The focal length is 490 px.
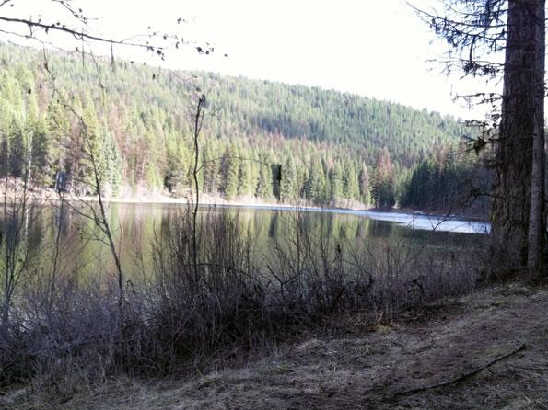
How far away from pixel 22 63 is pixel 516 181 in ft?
24.8

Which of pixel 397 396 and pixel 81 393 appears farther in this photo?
pixel 81 393

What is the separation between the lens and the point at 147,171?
54.1 m

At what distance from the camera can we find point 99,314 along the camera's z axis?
666cm

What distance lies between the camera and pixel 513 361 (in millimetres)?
4358

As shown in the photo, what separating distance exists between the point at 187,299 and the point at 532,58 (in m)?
6.54

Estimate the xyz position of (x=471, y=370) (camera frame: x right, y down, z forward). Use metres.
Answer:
(1.69, 1.43, 4.24)

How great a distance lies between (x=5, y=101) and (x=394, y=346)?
1099 cm

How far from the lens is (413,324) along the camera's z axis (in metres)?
6.51

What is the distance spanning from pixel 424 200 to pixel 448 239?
48.1 inches

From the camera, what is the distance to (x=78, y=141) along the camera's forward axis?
7056mm

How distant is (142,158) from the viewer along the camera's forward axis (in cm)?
4502

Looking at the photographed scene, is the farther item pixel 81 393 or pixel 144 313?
pixel 144 313

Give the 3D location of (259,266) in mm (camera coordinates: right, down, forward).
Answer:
(-225, 920, 7269)

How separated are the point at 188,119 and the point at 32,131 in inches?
309

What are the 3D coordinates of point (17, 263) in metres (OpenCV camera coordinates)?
(-4.39, 1.00, 8.08)

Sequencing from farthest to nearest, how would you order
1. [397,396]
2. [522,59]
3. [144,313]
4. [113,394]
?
[522,59] > [144,313] > [113,394] > [397,396]

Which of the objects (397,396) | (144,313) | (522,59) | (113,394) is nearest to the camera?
(397,396)

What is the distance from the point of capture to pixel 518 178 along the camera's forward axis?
27.1ft

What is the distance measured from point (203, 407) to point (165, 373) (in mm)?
1589

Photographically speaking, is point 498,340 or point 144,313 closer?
point 498,340

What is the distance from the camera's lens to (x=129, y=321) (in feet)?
20.6

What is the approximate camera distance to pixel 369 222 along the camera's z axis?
25.3 m
